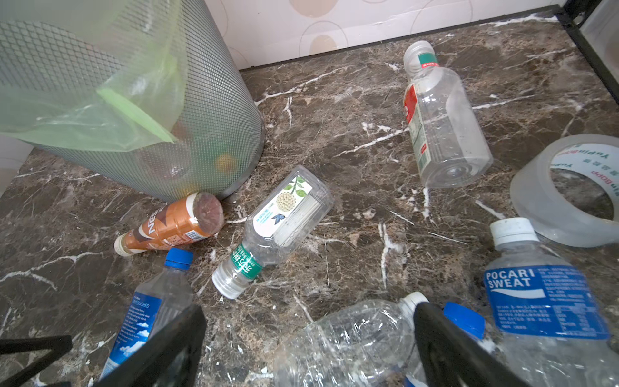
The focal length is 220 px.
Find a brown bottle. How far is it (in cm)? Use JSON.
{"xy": [190, 219], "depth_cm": 26.5}
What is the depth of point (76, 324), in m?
0.313
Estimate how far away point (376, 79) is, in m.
0.370
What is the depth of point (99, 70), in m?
0.151
